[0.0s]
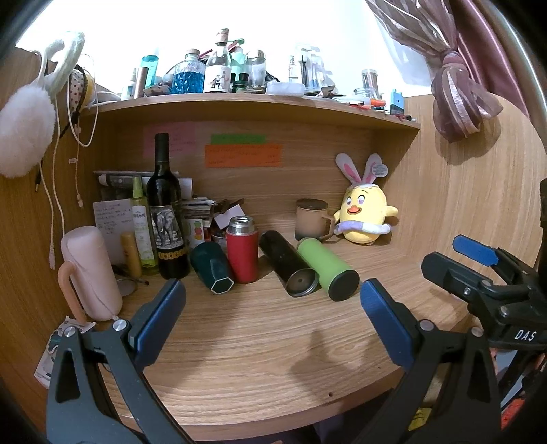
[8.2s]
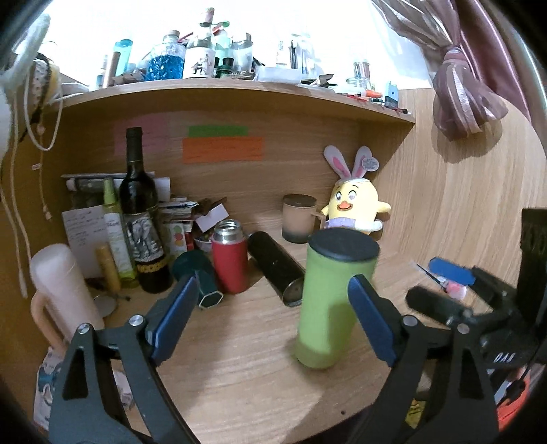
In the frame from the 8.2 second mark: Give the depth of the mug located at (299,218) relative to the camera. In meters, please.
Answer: The scene depth at the mug located at (299,218) is 0.527 meters.
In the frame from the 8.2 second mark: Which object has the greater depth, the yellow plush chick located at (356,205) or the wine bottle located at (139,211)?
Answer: Between the wine bottle located at (139,211) and the yellow plush chick located at (356,205), the one that lies farther from the camera is the yellow plush chick.
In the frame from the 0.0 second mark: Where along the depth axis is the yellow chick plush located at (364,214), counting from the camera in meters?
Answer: Seen from the camera, the yellow chick plush located at (364,214) lies at a depth of 0.539 meters.
